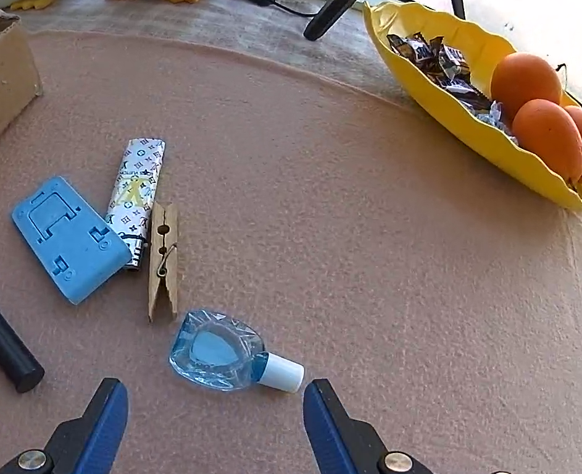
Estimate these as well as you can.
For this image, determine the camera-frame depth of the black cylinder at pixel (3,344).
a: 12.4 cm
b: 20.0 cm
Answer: a
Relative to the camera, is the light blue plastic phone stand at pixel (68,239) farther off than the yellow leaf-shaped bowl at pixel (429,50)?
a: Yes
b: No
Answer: b
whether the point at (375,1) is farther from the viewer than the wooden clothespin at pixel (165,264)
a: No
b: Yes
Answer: b
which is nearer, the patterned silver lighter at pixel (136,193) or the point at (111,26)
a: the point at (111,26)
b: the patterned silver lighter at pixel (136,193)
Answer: b
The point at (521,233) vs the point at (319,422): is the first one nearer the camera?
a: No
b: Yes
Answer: a
